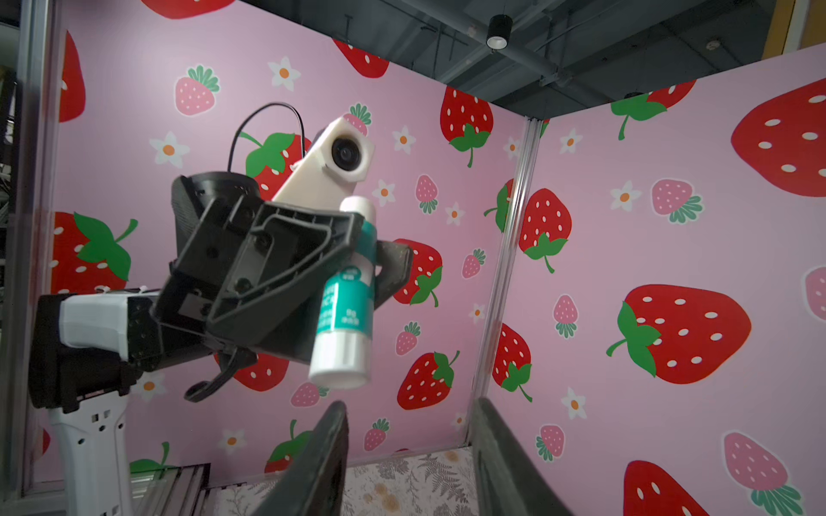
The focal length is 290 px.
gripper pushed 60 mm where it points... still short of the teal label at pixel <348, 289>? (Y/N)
N
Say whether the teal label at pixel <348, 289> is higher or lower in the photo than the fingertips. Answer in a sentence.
In the photo, the teal label at pixel <348, 289> appears higher than the fingertips.
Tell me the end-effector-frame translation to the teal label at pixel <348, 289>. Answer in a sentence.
The fingertips will meet the teal label at pixel <348, 289> after a gripper-frame move of 0.023 m left, 0.030 m up and 0.027 m forward.
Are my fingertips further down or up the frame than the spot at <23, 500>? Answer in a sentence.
The fingertips are further up in the frame.
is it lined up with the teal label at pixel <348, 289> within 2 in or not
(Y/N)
Y
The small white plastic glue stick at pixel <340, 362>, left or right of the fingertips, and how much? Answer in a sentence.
The arm's lateral step to align the jaws with the small white plastic glue stick at pixel <340, 362> is 0.021 m left.
